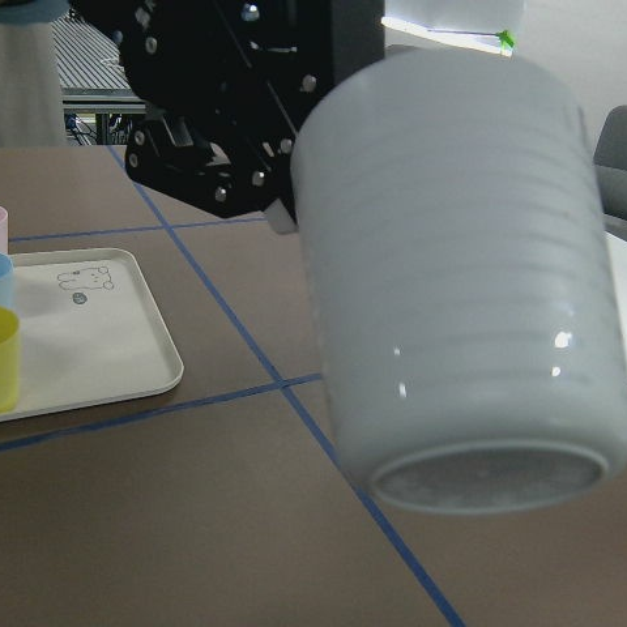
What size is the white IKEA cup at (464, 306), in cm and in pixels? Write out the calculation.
True size ≈ 12.5 cm
Opposite edges: (421, 51), (499, 511)
Apparent size = √((499 - 421)² + (511 - 51)²) = 467 px
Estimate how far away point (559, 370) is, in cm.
12.8
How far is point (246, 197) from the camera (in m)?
0.216
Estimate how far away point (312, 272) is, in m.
0.162
